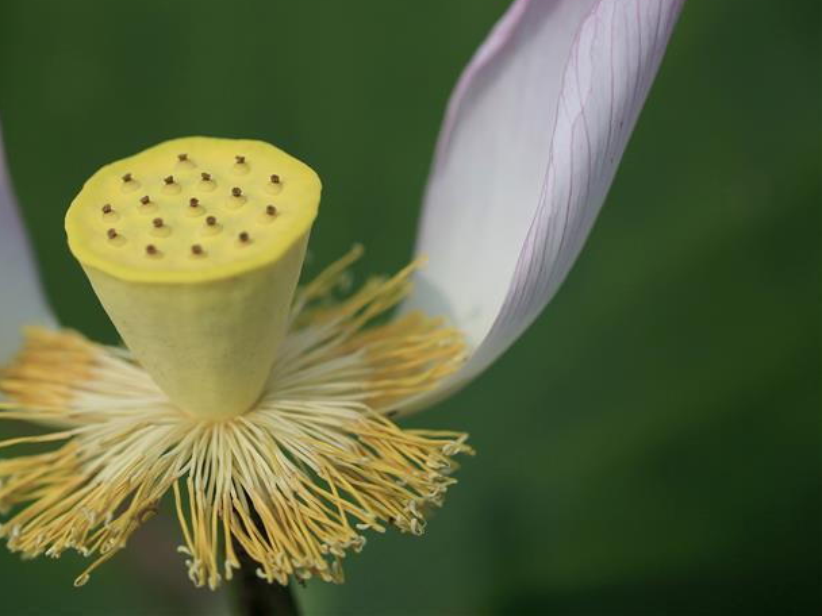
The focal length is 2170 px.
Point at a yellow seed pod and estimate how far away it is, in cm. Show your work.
Location: (199, 261)
Opposite edges: (188, 139), (210, 418)
Apparent size = sqrt((210 - 188)^2 + (418 - 139)^2) = 280 px
Real size ≈ 3.4 cm
Depth = focal length * real size / apparent size = 2170 * 3.4 / 280 = 26.4 cm
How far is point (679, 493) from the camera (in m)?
0.354
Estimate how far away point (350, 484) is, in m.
0.279
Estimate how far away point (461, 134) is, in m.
0.306
